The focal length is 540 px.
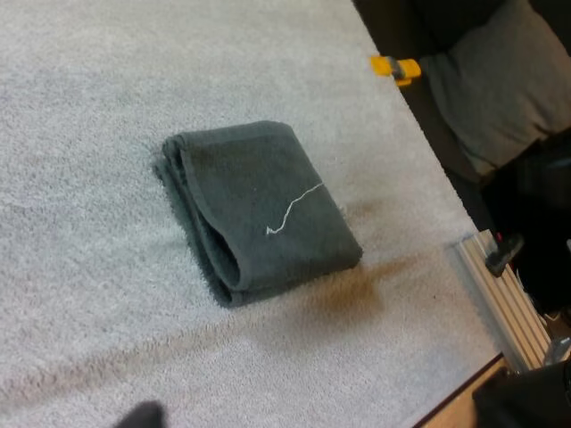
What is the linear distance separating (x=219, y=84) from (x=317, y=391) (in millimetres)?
284

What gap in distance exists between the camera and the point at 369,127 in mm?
614

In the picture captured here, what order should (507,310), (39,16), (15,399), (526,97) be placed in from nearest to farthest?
(15,399)
(39,16)
(507,310)
(526,97)

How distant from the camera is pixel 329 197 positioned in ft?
1.574

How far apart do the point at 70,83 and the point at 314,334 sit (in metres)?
0.270

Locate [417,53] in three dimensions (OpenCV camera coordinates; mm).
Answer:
(256, -365, 1175)

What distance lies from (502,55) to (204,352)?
3.161 feet

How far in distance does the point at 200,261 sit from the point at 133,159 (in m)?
0.093

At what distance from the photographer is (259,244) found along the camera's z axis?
41.0cm

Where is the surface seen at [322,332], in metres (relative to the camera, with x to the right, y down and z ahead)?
(0.021, 0.091, 0.453)

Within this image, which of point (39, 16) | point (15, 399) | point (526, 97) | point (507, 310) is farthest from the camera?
point (526, 97)

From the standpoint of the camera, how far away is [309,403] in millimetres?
417

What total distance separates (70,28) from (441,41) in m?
0.980

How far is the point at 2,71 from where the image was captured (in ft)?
1.239

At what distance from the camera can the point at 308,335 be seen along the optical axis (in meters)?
0.443

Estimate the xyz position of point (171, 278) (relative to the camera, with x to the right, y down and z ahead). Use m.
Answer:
(-0.090, 0.040, 0.390)

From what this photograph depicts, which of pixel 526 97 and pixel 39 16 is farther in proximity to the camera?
pixel 526 97

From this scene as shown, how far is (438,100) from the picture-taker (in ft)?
3.844

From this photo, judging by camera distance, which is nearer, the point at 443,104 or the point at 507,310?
the point at 507,310

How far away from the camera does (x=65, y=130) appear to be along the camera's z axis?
0.389m

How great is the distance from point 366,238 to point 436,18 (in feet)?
2.849

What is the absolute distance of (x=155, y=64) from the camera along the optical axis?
18.27 inches
